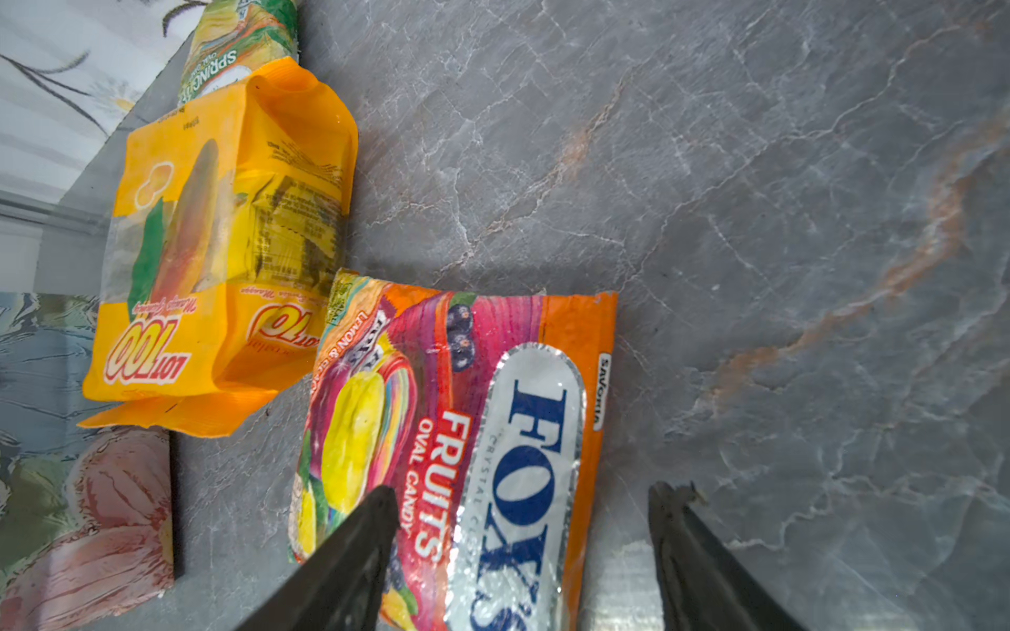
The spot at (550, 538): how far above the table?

1.2 inches.

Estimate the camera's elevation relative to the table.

5.3 inches.

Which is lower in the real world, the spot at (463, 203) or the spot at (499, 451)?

The spot at (463, 203).

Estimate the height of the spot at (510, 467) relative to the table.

1.3 inches.

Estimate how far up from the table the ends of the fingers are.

1.7 inches.

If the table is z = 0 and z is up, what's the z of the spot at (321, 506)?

1.3 inches.

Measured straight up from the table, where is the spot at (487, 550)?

1.5 inches.

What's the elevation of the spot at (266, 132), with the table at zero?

2.1 inches.

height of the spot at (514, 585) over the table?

1.4 inches.

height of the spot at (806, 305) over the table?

0.0 inches.

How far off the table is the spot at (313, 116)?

1.2 inches.

